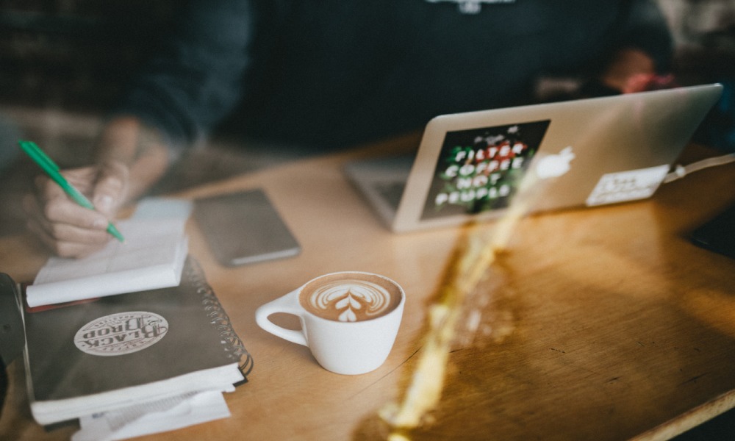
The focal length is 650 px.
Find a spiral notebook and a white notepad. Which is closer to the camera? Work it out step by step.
Spiral notebook: pixel (131, 351), depth ~ 49.5 cm
White notepad: pixel (121, 260), depth ~ 59.3 cm
Depths: 49.5 < 59.3
Answer: spiral notebook
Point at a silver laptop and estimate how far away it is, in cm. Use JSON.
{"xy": [539, 145], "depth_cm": 65.0}
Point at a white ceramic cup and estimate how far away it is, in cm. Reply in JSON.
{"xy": [342, 320], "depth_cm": 49.0}
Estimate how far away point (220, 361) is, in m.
0.491
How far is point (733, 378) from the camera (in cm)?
52.9
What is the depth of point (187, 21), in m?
0.962
